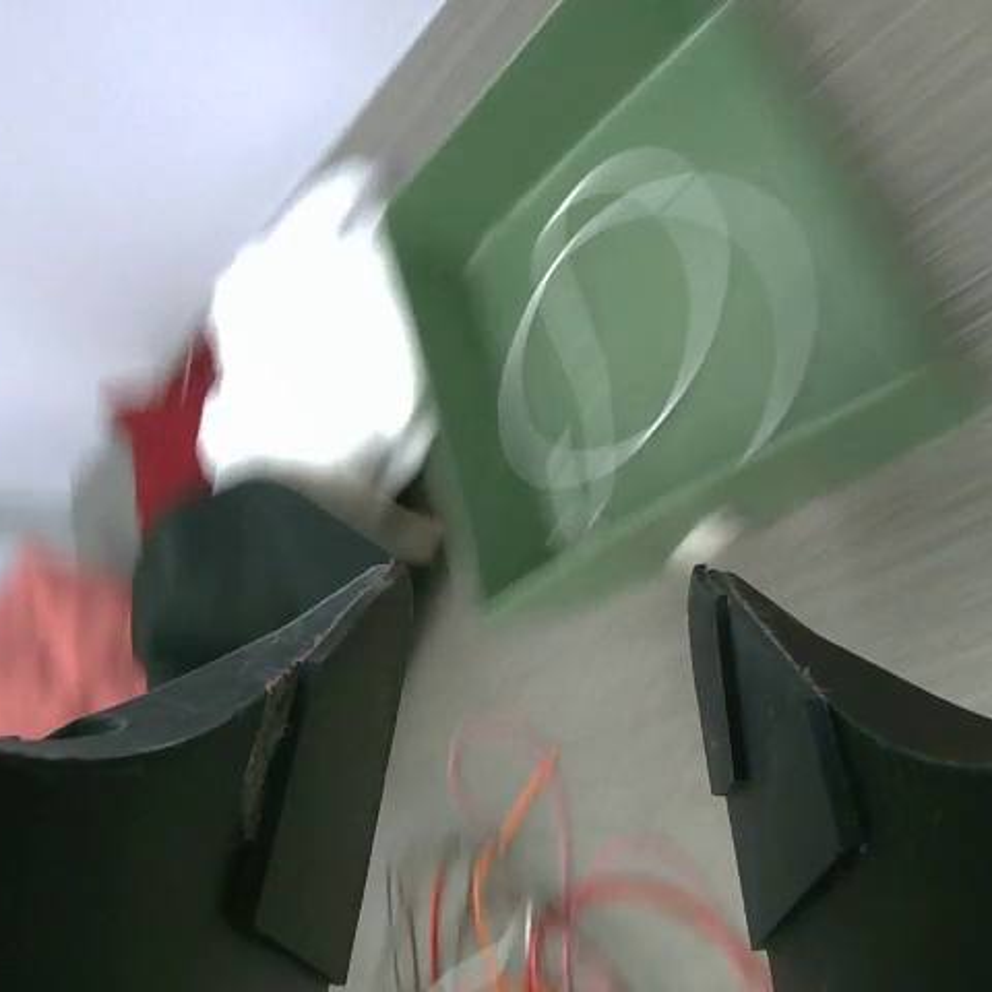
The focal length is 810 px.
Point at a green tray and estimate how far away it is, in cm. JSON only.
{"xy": [893, 393], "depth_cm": 20.4}
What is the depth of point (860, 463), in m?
0.26
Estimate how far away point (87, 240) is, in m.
0.53
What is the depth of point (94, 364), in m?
0.65
